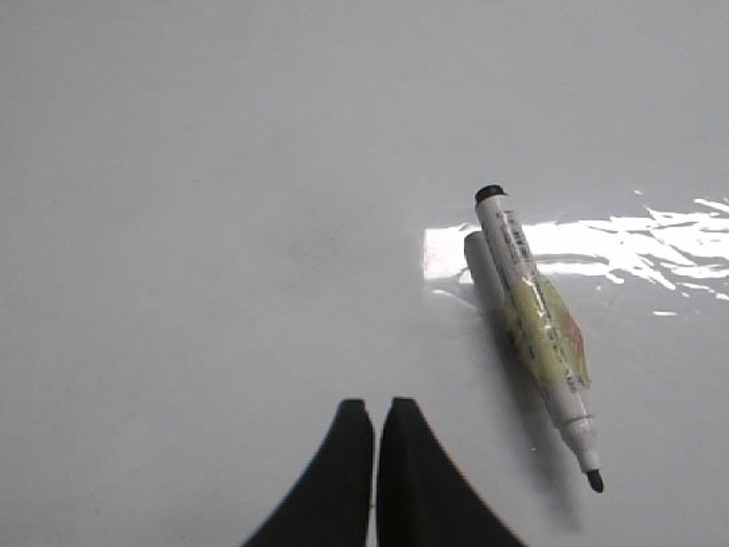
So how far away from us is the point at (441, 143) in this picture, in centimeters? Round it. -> That's 33 cm.
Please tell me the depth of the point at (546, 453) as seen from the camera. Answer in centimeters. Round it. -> 27 cm from the camera.
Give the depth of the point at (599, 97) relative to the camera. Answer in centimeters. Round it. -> The point at (599, 97) sits about 35 cm away.
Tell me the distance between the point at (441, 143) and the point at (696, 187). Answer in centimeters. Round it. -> 13 cm or so.
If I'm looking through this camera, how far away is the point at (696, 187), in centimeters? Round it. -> Estimated at 32 cm.
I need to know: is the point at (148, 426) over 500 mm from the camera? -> Nope
